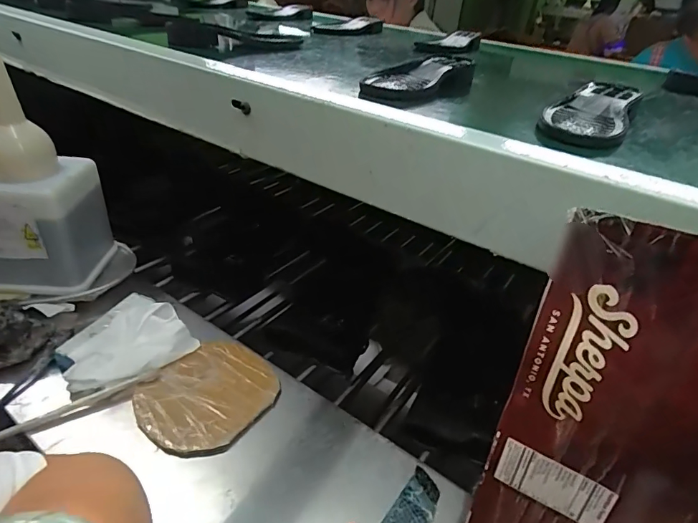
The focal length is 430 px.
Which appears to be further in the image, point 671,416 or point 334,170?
point 334,170

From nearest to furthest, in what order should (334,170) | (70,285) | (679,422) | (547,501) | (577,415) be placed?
(679,422), (577,415), (547,501), (334,170), (70,285)

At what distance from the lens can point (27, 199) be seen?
1.815 feet

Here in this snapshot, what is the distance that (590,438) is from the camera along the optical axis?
308 mm

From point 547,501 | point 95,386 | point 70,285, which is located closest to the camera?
point 547,501

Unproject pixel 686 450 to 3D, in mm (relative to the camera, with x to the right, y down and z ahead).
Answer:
(208, 117, 266)

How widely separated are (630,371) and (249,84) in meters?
0.416

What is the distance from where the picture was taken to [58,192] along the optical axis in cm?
56.0

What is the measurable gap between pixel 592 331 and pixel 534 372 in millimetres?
52

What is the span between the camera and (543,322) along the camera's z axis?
30.9 cm

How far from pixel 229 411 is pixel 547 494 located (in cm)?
33.3

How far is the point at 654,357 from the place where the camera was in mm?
274

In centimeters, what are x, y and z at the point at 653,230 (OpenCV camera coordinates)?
(18.5, -1.9, 26.3)

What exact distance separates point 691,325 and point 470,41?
884 millimetres

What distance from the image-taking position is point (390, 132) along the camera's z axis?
362mm

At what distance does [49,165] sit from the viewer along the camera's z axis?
0.606 m

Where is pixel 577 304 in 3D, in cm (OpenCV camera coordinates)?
(15.7, 2.9, 29.7)

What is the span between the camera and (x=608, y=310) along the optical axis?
0.936 feet

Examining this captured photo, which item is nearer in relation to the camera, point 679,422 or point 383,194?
point 679,422

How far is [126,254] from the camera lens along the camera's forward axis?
0.717 m

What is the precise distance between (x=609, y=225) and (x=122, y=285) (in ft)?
2.286

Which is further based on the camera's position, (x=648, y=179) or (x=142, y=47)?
(x=142, y=47)

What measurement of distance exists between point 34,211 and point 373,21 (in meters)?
0.902
